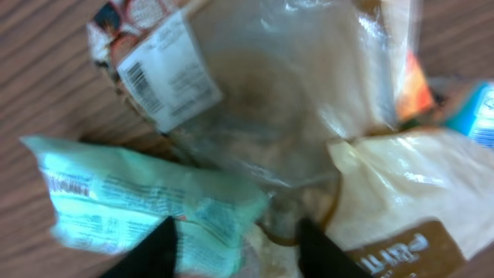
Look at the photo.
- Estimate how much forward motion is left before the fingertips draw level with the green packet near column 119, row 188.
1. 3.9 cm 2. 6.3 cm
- 1
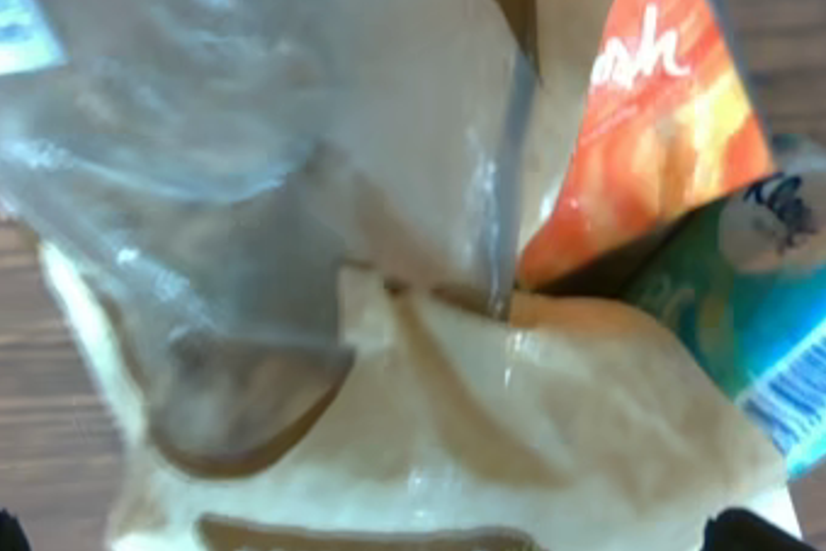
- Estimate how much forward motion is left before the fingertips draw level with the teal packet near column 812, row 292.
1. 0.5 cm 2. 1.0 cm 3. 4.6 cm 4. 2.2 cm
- 3
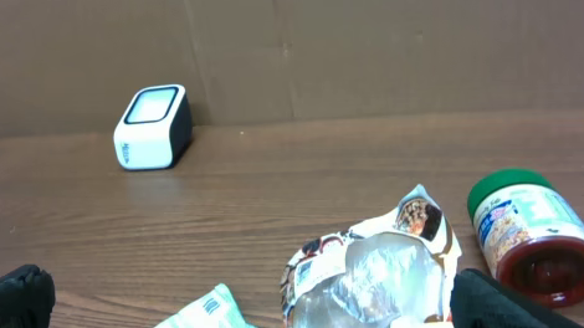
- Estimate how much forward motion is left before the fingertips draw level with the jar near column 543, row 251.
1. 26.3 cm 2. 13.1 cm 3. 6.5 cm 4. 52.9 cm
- 2
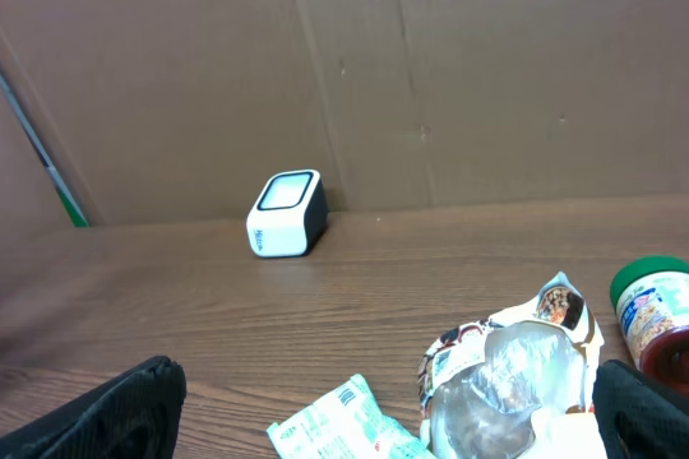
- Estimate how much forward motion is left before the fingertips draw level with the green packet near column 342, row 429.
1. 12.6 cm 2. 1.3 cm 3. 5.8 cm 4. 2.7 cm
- 1
